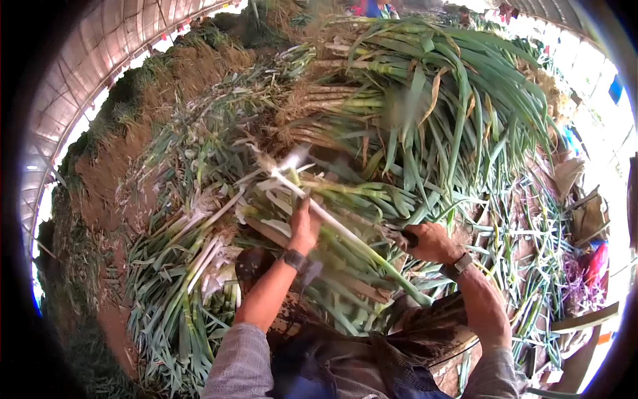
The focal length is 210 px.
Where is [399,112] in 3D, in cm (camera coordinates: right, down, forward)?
(19.8, -27.2, 54.9)

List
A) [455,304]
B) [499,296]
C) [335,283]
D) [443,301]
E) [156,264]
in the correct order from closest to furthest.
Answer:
1. [499,296]
2. [455,304]
3. [443,301]
4. [335,283]
5. [156,264]

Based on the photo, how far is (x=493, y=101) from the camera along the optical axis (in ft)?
1.422

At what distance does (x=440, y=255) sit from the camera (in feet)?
1.222

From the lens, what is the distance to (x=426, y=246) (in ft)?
1.326

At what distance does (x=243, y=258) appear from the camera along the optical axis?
1.456 feet

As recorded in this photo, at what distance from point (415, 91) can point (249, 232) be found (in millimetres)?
929

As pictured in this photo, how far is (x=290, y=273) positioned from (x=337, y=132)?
51.8 cm

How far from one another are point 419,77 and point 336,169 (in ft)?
1.433

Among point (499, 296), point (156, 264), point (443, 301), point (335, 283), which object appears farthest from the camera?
point (156, 264)

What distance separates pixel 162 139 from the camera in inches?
55.28

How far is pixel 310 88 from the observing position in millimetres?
675

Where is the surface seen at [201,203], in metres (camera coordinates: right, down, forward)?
(-0.711, 0.002, 0.935)

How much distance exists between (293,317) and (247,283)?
142 mm

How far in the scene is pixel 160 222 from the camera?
41.00 inches

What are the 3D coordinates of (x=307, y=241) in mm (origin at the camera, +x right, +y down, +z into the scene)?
(-61, 91, 468)

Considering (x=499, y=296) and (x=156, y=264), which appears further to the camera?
(x=156, y=264)

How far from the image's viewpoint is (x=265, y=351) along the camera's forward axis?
0.873ft

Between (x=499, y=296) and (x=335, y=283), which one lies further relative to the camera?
(x=335, y=283)

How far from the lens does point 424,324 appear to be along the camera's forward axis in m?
0.388

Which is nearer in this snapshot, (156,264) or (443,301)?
(443,301)

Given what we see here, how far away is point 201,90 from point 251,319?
7.765 ft

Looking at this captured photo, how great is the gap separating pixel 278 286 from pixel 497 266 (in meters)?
1.056
